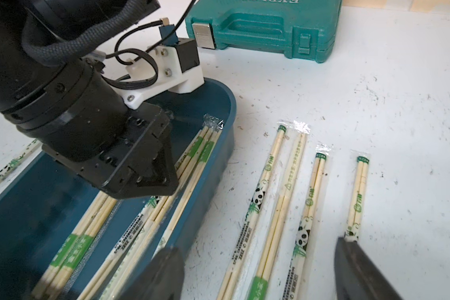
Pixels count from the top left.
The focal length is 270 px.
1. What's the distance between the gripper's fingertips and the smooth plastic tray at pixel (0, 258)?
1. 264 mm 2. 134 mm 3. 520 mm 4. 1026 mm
1
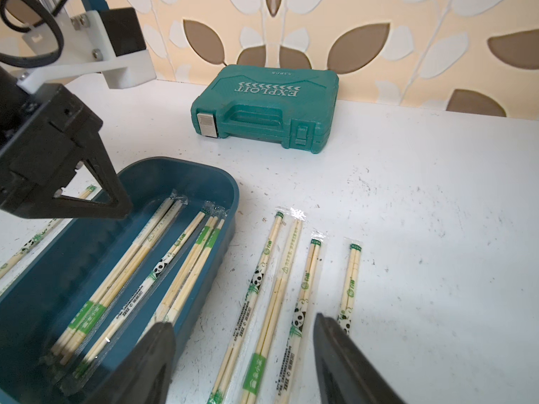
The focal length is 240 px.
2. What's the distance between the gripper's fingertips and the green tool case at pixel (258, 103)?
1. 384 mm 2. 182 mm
1
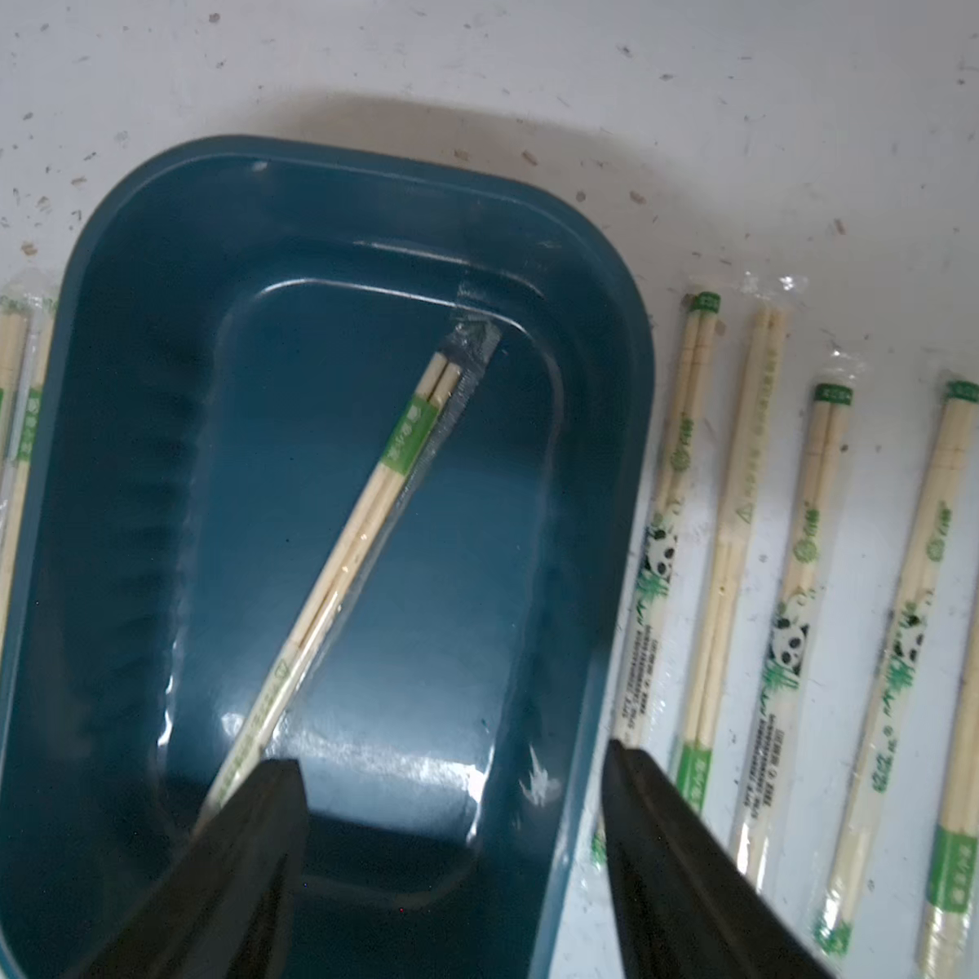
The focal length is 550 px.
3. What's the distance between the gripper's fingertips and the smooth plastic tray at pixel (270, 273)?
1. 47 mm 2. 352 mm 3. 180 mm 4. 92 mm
3
